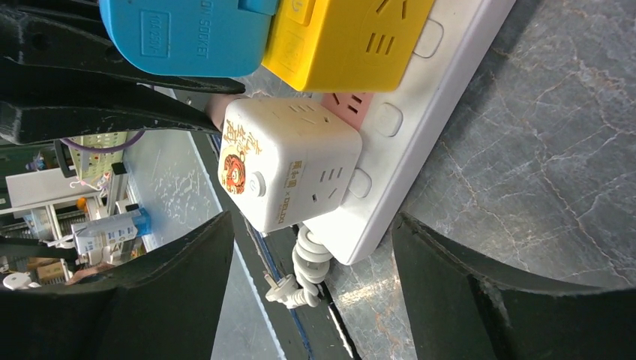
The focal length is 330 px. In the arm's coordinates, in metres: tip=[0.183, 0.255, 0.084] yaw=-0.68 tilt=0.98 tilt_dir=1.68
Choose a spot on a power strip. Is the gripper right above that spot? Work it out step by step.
Power strip: at (442, 97)
Spot straight below the gripper: (375, 195)
Offset right in the image ≈ 0.031 m
Offset up in the image ≈ 0.054 m
Image right, in the arm's axes = (cos(yaw), sin(yaw)) = (cos(-0.68), sin(-0.68)) = (0.778, -0.629)
Image up, in the arm's axes = (-sin(yaw), cos(yaw)) = (0.629, 0.778)
Move = offset right * image right + offset up * image up = 0.031 * (0.778, -0.629) + 0.054 * (0.629, 0.778) = (0.058, 0.023) m
Target = tip + move = (0.183, 0.255) + (0.058, 0.023) = (0.241, 0.278) m
Length of the move = sqrt(0.058^2 + 0.023^2) = 0.062 m
Lined up (within 0.02 m)? 0.062 >= 0.02, so no
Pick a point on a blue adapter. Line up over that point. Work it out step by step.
Blue adapter: at (180, 34)
Spot straight below the gripper: (375, 195)
Offset right in the image ≈ -0.011 m
Offset up in the image ≈ 0.074 m
Image right, in the arm's axes = (cos(yaw), sin(yaw)) = (cos(-0.68), sin(-0.68)) = (0.778, -0.629)
Image up, in the arm's axes = (-sin(yaw), cos(yaw)) = (0.629, 0.778)
Move = offset right * image right + offset up * image up = -0.011 * (0.778, -0.629) + 0.074 * (0.629, 0.778) = (0.038, 0.064) m
Target = tip + move = (0.183, 0.255) + (0.038, 0.064) = (0.221, 0.319) m
Length of the move = sqrt(0.038^2 + 0.064^2) = 0.074 m
Lined up already (within 0.02 m)? 0.074 >= 0.02, so no
